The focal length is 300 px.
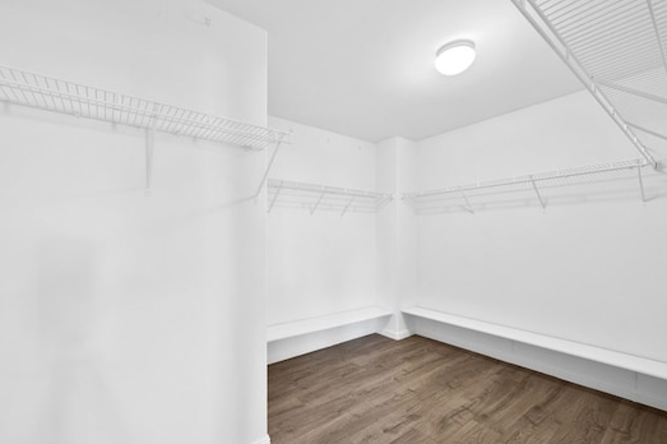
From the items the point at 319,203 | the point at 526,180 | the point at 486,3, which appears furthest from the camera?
the point at 319,203

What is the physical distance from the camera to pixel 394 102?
106 inches

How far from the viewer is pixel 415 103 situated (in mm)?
2739

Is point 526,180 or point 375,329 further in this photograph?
point 375,329

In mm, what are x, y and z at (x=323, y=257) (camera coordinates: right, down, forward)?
(-123, 388, 3180)

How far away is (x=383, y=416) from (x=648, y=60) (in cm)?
216

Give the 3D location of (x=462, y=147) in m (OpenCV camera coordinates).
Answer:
(1.37, -0.79, 3.30)

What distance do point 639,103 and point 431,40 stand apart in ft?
3.66

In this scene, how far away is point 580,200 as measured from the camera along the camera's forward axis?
2482 mm

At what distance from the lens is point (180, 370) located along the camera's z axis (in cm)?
132

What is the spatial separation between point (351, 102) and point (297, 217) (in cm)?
119

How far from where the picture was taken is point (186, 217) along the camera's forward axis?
139 cm

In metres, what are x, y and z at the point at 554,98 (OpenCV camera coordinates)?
(1.87, -1.04, 2.66)

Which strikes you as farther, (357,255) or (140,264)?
(357,255)

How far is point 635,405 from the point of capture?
2105mm

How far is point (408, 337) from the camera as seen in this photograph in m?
3.45

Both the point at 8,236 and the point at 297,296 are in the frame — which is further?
the point at 297,296

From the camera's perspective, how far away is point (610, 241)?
2333 millimetres

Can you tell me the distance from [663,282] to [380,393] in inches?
82.3

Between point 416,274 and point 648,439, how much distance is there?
7.02ft

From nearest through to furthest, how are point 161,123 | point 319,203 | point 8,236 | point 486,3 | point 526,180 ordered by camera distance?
1. point 8,236
2. point 161,123
3. point 486,3
4. point 526,180
5. point 319,203

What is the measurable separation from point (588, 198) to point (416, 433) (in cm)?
221

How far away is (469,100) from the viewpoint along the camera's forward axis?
8.76 ft
